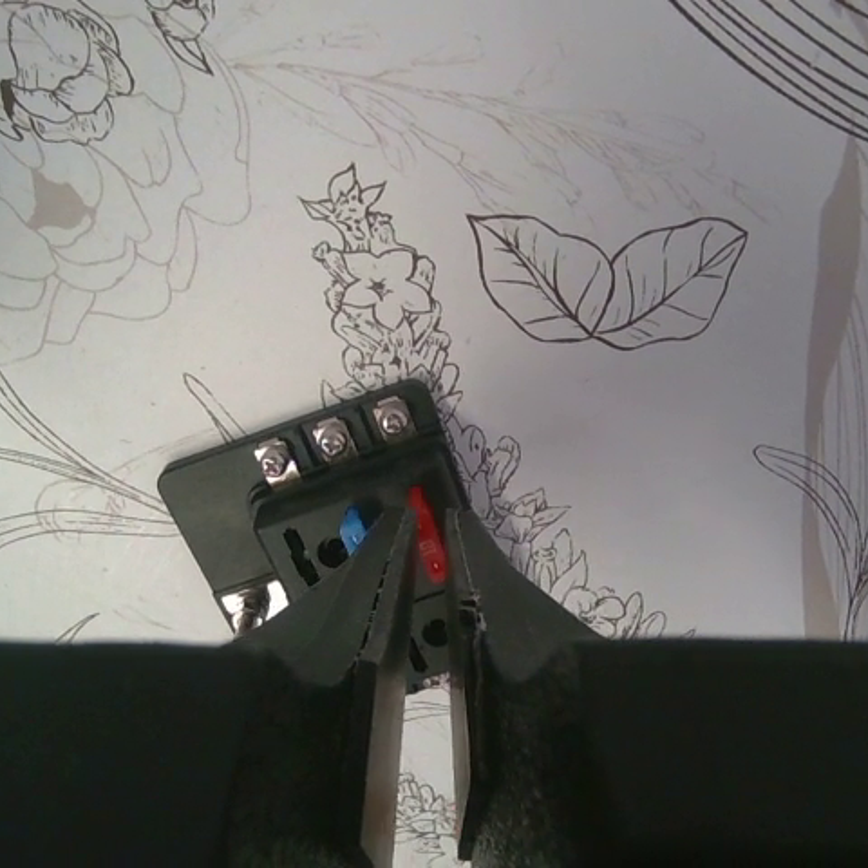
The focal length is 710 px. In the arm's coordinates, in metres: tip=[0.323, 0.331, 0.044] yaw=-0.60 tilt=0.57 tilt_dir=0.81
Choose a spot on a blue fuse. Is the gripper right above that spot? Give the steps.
Blue fuse: pixel (351, 523)
Spot straight below the gripper: (408, 492)
Gap right in the image ≈ -0.013 m
Gap up in the image ≈ -0.005 m
Image right, in the arm's axes = (cos(yaw), sin(yaw)) = (cos(-0.60), sin(-0.60)) = (0.825, -0.565)
Image up, in the arm's axes = (-sin(yaw), cos(yaw)) = (0.565, 0.825)
Move = gap right * image right + gap up * image up = -0.013 * (0.825, -0.565) + (-0.005) * (0.565, 0.825) = (-0.014, 0.003) m
Target = tip + move = (0.323, 0.331) + (-0.014, 0.003) = (0.309, 0.334) m
Length of the move = sqrt((-0.014)^2 + 0.003^2) = 0.014 m
Lined up (within 0.02 m)? 0.014 < 0.02, so yes
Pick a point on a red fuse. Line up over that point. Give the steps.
Red fuse: pixel (431, 552)
Spot straight below the gripper: (408, 492)
Gap right in the image ≈ 0.005 m
Gap up in the image ≈ -0.014 m
Image right, in the arm's axes = (cos(yaw), sin(yaw)) = (cos(-0.60), sin(-0.60)) = (0.825, -0.565)
Image up, in the arm's axes = (-sin(yaw), cos(yaw)) = (0.565, 0.825)
Move = gap right * image right + gap up * image up = 0.005 * (0.825, -0.565) + (-0.014) * (0.565, 0.825) = (-0.004, -0.014) m
Target = tip + move = (0.323, 0.331) + (-0.004, -0.014) = (0.319, 0.317) m
Length of the move = sqrt((-0.004)^2 + (-0.014)^2) = 0.015 m
Lined up before the move (within 0.02 m)? 0.015 < 0.02, so yes
